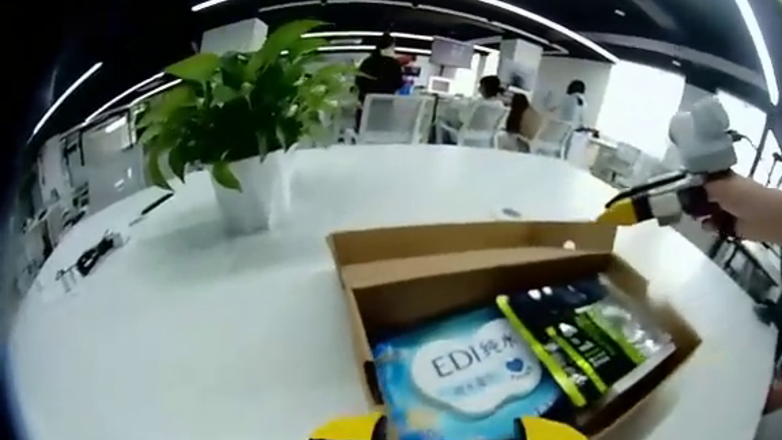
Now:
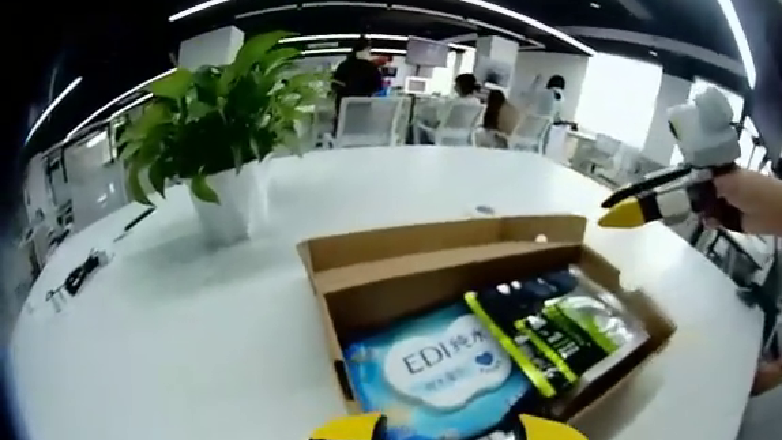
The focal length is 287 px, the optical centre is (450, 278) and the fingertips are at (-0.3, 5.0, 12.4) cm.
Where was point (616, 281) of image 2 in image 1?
[644, 291]
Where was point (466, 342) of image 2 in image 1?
[496, 347]
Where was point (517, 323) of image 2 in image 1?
[549, 329]
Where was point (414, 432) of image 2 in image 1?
[441, 438]
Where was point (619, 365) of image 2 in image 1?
[647, 377]
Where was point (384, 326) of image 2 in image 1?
[411, 326]
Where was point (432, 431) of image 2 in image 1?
[460, 437]
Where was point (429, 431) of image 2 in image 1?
[457, 437]
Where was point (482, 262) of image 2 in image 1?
[514, 266]
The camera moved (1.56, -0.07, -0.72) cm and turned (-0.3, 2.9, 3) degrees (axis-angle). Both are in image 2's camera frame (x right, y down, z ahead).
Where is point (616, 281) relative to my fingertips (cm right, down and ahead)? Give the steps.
Match in image 1: (644, 291)
Lens distortion: too large to triangulate
Depth: about 28.2 cm
Right of the camera: about 18.5 cm
Down from the camera: about 0.3 cm
Offset = (right, down, depth) - fingertips = (18.5, 0.3, 28.2) - (-0.3, 5.0, 12.4) = (18.8, -4.7, 15.8) cm
Would the fingertips close on that exact spot? no
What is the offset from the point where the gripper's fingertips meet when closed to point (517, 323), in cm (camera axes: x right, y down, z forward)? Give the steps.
Match in image 1: (549, 329)
Lens distortion: too large to triangulate
Depth: about 23.9 cm
Right of the camera: about 5.8 cm
Down from the camera: about 3.8 cm
Offset = (right, down, depth) - fingertips = (5.8, 3.8, 23.9) - (-0.3, 5.0, 12.4) = (6.1, -1.2, 11.5) cm
Would the fingertips close on that exact spot? no
